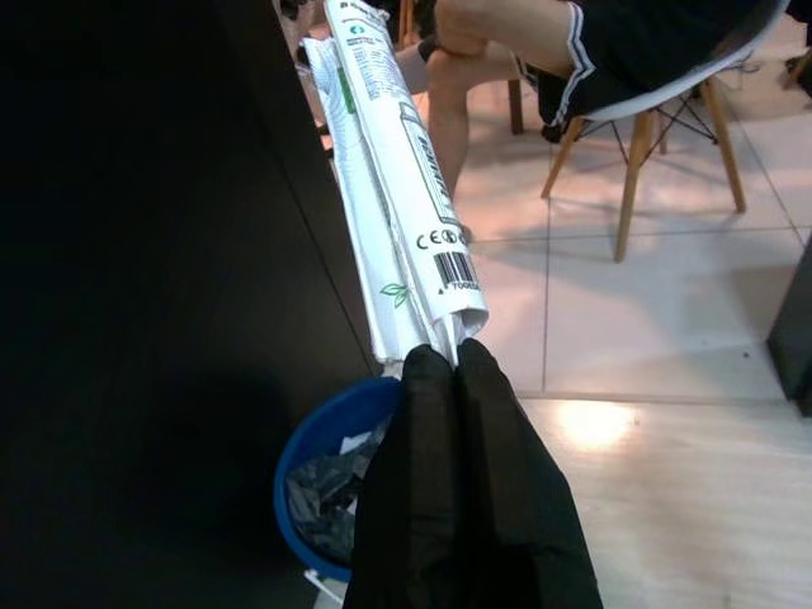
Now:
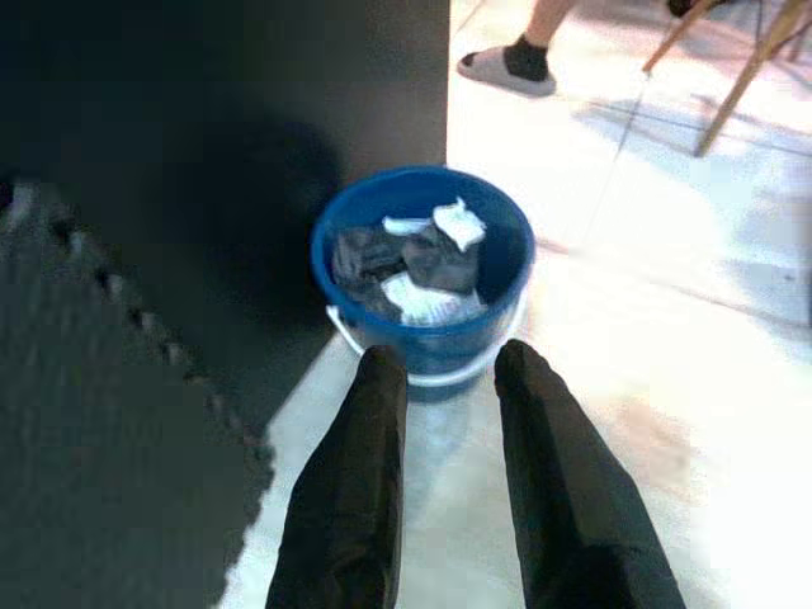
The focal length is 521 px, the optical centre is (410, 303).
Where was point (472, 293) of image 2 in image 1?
hidden
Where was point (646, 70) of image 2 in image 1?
[545, 196]
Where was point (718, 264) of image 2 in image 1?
[676, 361]
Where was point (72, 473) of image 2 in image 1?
out of view
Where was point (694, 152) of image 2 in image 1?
[614, 258]
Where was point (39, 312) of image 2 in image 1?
out of view
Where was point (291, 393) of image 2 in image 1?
out of view
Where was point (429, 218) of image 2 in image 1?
[385, 422]
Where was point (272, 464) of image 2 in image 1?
out of view
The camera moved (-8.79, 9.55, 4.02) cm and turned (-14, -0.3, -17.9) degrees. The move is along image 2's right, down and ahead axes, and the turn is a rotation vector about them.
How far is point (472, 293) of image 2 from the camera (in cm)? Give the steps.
Match in image 1: hidden, so can't triangulate
Estimated depth ≈ 73.9 cm
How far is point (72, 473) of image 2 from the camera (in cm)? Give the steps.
Match in image 1: out of view, so can't triangulate
Estimated depth ≈ 39.0 cm
